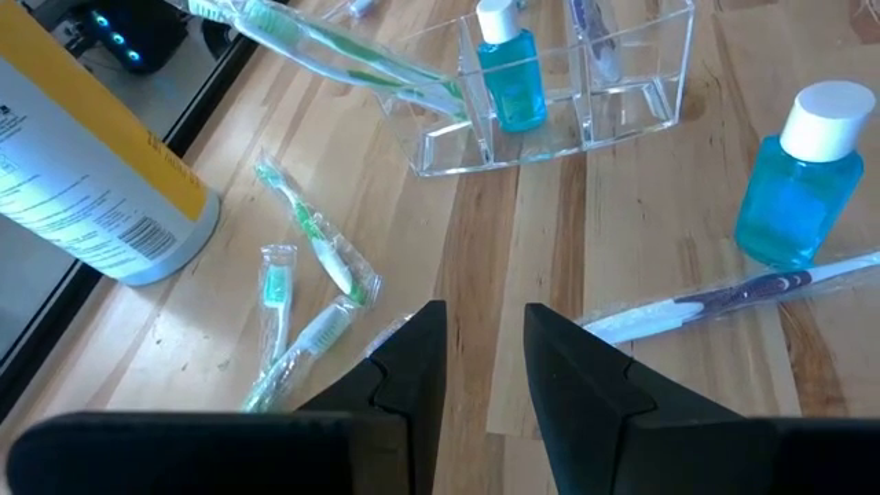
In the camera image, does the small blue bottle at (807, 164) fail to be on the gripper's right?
No.
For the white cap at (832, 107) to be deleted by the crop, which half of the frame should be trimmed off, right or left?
Right.
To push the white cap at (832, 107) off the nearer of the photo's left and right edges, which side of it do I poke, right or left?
Left.
